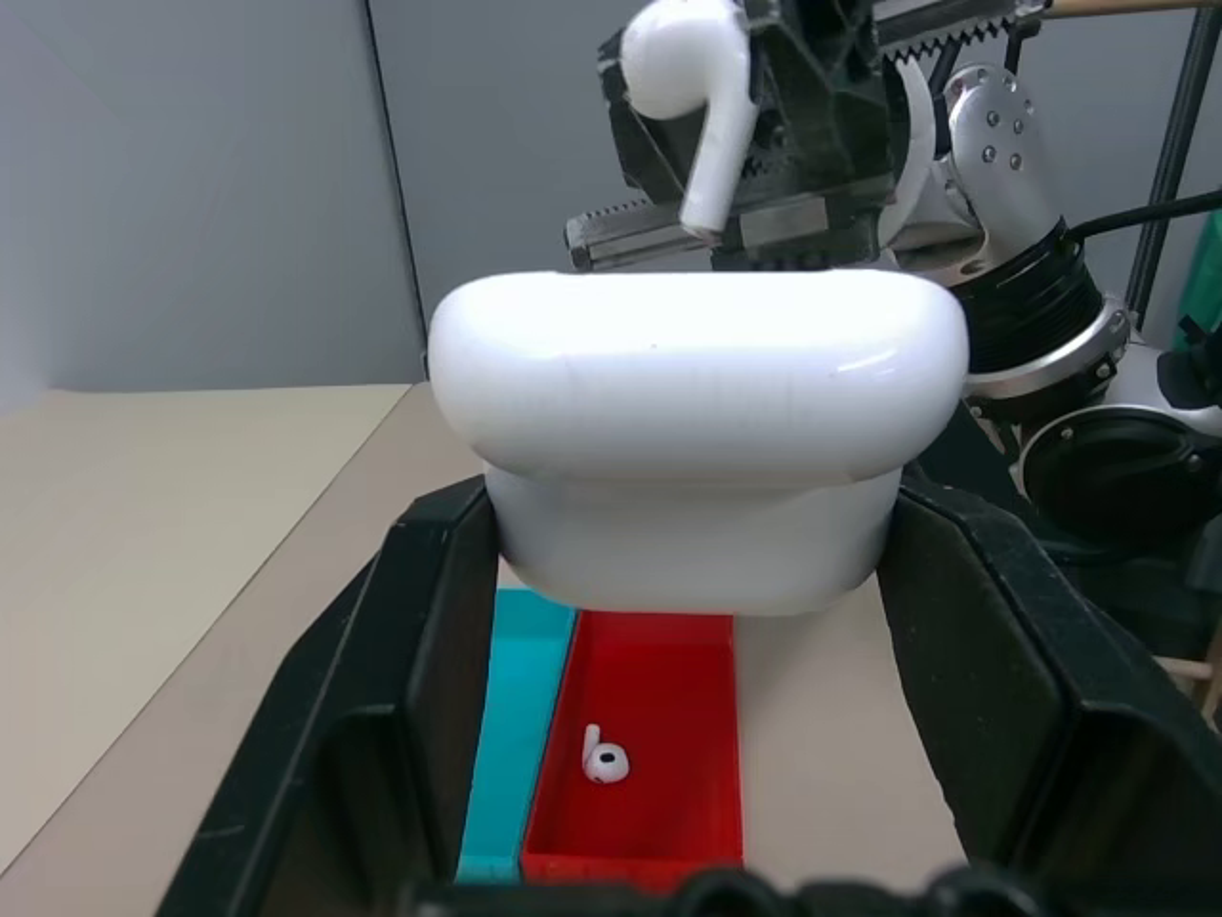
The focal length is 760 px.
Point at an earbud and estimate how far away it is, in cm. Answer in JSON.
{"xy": [604, 763], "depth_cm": 29.5}
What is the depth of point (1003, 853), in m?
0.066
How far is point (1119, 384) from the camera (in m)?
0.298
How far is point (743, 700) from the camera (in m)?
0.325
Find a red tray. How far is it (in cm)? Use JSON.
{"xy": [613, 688], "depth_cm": 33.2}
